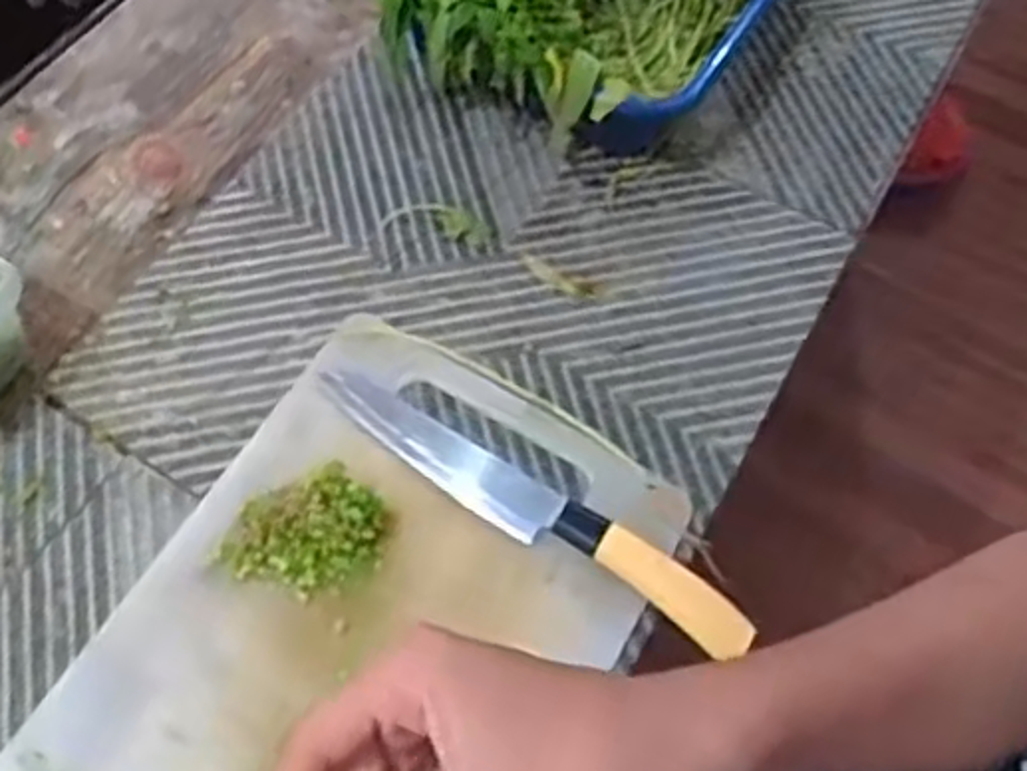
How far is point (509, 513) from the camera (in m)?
0.649
